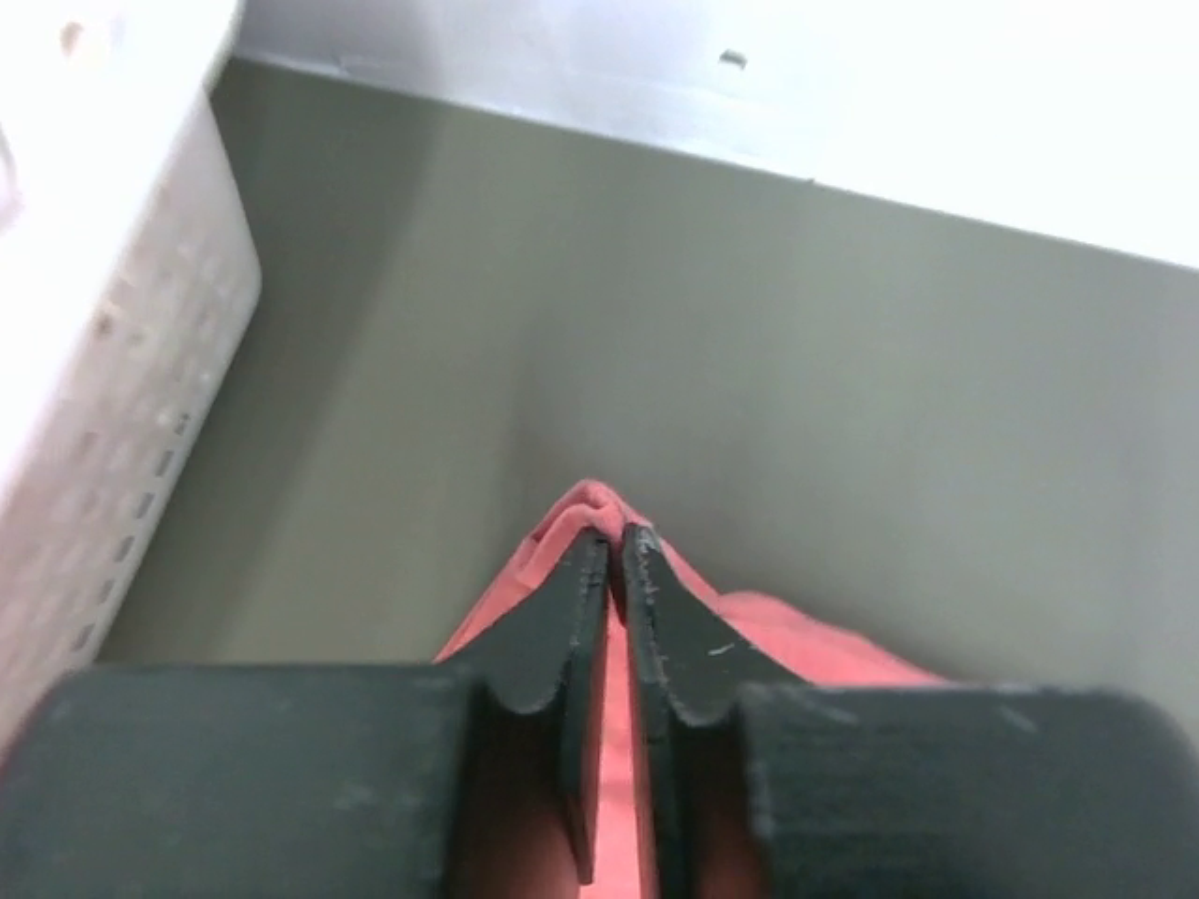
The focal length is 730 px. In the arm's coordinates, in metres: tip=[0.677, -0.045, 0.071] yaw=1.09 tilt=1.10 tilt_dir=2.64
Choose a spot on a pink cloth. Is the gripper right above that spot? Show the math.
Pink cloth: at (821, 654)
Where the gripper would land: (609, 559)
Offset right in the image ≈ 0.050 m
Offset up in the image ≈ -0.023 m
Image right, in the arm's axes = (cos(yaw), sin(yaw)) = (cos(1.09), sin(1.09)) = (0.462, 0.887)
Image up, in the arm's axes = (-sin(yaw), cos(yaw)) = (-0.887, 0.462)
Move = offset right × image right + offset up × image up = 0.050 × (0.462, 0.887) + (-0.023) × (-0.887, 0.462) = (0.044, 0.034) m
New position = tip + move = (0.677, -0.045) + (0.044, 0.034) = (0.721, -0.011) m
Length of the move = √(0.044² + 0.034²) = 0.056 m
Lined up (within 0.02 m)? 0.056 ≥ 0.02, so no
